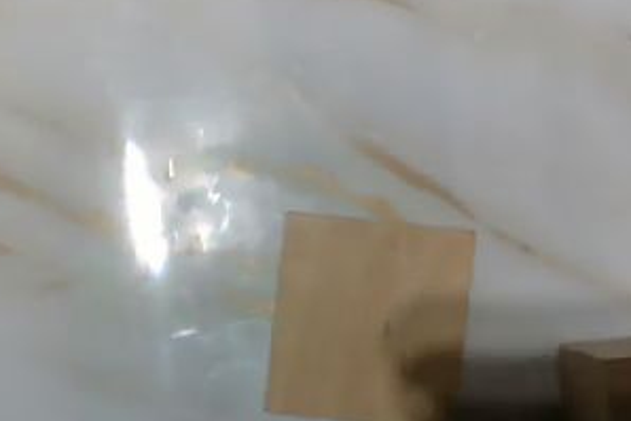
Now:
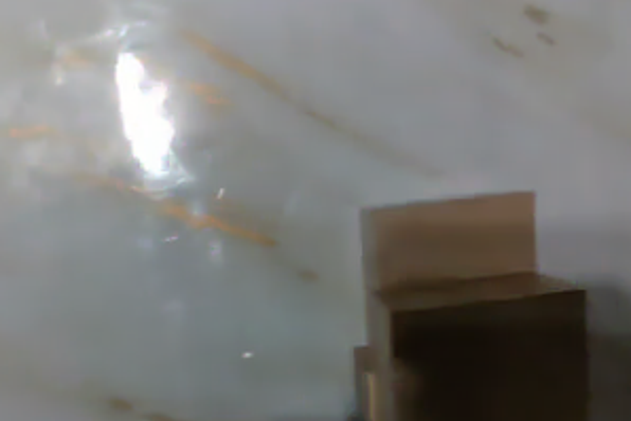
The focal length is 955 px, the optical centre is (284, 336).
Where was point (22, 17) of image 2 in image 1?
[180, 122]
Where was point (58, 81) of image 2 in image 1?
[215, 193]
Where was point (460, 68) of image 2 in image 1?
out of view
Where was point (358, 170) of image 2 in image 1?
[552, 300]
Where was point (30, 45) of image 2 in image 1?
[187, 152]
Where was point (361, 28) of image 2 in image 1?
[561, 141]
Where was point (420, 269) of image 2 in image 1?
out of view
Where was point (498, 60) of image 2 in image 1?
out of view
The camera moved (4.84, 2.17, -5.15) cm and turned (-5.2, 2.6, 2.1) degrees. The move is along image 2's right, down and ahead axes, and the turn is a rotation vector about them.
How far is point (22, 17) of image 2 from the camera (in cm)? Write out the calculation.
In image 1: (180, 122)
Lens distortion: small
Corrected for the turn = (180, 122) rotated by (5.2, -2.6, -2.1) degrees = (123, 32)
Parallax in x = 123 - 22 = 101 px
Pixels from centre = 123 - 284 = -161 px
Depth = (focal length · move right - pixels from centre · move ahead) / parallax = (955 · 4.84 - (-161) · (-5.15)) / 101 = (4622.2 - 829.15) / 101 = 3793.05 / 101 = 37.6 cm
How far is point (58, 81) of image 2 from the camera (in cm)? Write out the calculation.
In image 1: (215, 193)
Lens distortion: small
Corrected for the turn = (215, 193) rotated by (5.2, -2.6, -2.1) degrees = (163, 106)
Parallax in x = 163 - 58 = 105 px
Pixels from centre = 163 - 284 = -121 px
Depth = (focal length · move right - pixels from centre · move ahead) / parallax = (955 · 4.84 - (-121) · (-5.15)) / 105 = (4622.2 - 623.15) / 105 = 3999.05 / 105 = 38.1 cm
